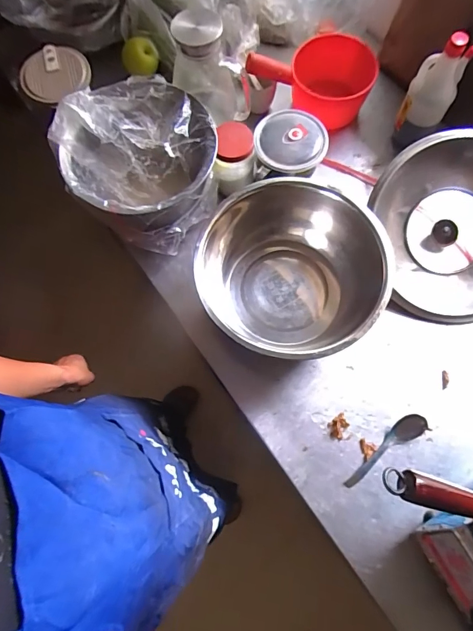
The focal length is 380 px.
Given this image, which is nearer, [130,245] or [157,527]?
[157,527]

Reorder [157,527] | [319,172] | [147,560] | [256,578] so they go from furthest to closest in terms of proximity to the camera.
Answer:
[256,578]
[319,172]
[157,527]
[147,560]

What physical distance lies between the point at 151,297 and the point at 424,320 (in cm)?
146.1

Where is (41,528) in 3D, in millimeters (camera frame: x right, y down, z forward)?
(-143, 157, 277)

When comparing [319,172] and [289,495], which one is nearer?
[319,172]

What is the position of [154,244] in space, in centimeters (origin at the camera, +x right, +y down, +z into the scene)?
(-16.5, -14.4, 76.8)

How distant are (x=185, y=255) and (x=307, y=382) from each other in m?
0.36

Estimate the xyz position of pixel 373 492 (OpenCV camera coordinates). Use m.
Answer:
(0.238, 0.307, 0.657)

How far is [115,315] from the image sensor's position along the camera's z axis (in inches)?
77.68

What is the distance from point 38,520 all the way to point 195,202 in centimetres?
58.2

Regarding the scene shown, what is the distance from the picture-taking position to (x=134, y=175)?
2.504 feet

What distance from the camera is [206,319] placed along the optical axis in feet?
2.50

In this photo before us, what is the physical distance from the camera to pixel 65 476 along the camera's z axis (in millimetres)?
332

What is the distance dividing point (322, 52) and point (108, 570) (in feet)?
3.30

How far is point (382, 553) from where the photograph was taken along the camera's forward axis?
62.9 centimetres

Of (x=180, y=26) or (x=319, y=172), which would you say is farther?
(x=319, y=172)

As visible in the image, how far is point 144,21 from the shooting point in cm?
85.7

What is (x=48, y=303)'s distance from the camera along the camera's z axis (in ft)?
6.41

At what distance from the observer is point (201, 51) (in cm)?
67.9

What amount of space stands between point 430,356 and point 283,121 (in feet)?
1.80

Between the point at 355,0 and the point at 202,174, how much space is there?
0.58 metres

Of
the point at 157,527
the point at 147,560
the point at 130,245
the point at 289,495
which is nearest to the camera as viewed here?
the point at 147,560

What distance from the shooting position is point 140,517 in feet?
1.37
